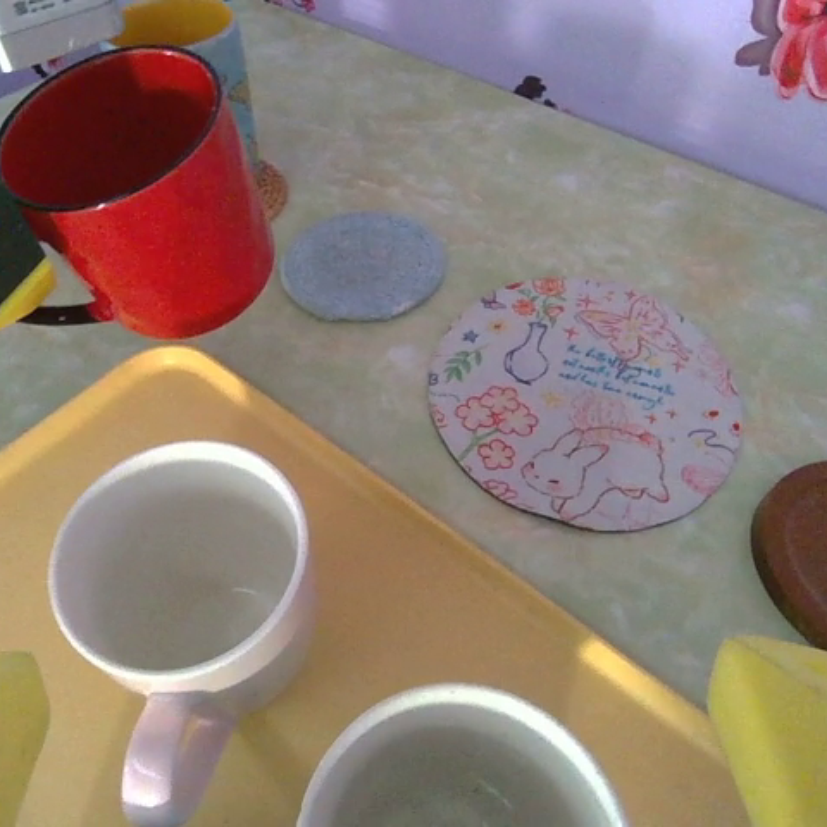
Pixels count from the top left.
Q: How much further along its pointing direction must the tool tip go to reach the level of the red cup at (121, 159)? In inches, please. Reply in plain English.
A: The forward offset of the red cup at (121, 159) from the gripper's fingertips along the tool axis is 9.4 inches.
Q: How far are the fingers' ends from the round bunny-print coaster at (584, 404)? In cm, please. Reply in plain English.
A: The round bunny-print coaster at (584, 404) sits 30.7 centimeters from the gripper's fingertips.
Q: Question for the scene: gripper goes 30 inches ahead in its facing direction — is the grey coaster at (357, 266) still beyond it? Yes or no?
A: no
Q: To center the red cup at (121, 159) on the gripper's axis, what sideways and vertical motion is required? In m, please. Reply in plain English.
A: To line the gripper up with the red cup at (121, 159) in its own frame, it should move 0.107 meters left and 0.051 meters up.
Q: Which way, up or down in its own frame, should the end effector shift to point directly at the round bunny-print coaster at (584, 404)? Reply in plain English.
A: In the gripper's own frame, pointing straight at the round bunny-print coaster at (584, 404) requires the gripper to move down.
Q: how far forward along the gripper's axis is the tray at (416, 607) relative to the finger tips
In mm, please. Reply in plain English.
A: Only counting the approach direction, the tray at (416, 607) is forward of the fingertip plane by 169 millimeters.
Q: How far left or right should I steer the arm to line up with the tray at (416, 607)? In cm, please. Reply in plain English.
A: The lateral offset of the tray at (416, 607) from the gripper fingertips is 2.1 centimeters right.
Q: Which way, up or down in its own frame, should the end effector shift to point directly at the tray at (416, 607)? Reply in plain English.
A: To aim directly at the tray at (416, 607), the end effector must shift, in its own frame, down.
